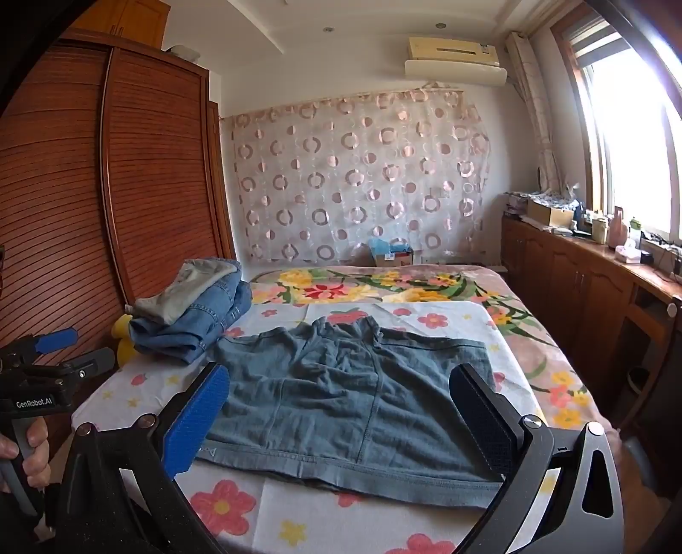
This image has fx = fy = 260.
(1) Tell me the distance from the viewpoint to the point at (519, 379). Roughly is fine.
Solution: 22cm
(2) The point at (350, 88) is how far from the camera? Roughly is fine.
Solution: 181cm
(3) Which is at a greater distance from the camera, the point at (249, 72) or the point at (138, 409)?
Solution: the point at (249, 72)
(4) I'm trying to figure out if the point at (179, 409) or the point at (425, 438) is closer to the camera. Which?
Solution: the point at (179, 409)
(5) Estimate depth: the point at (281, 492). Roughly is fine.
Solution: 15cm
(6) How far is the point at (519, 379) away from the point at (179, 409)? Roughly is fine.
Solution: 29cm
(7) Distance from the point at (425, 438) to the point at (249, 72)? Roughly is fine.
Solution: 298cm
